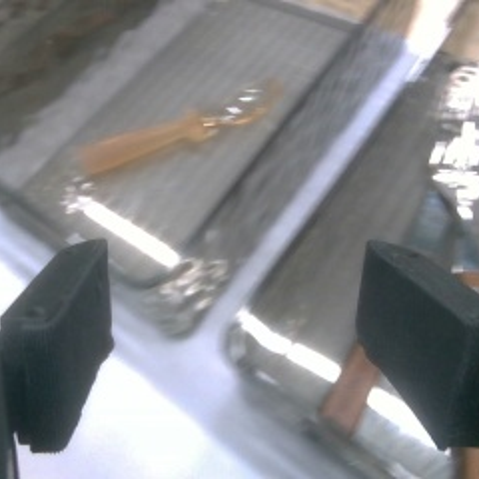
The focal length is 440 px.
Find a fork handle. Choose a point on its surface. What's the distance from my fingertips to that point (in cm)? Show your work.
Where the fingertips would meet: pixel (229, 264), depth ≈ 11.2 cm
Fork handle: pixel (106, 154), depth ≈ 26.3 cm
Forward = object depth - fingertip depth = 26.3 - 11.2 = 15.1 cm
Right of the fingertips ≈ -6.2 cm
Down from the fingertips ≈ -5.8 cm
Straight-line distance = sqrt(forward^2 + right^2 + down^2) = sqrt(15.1^2 + (-6.2)^2 + (-5.8)^2) = 17.3 cm
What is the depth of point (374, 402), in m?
0.187
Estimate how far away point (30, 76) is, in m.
0.283
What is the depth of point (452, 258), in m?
0.218
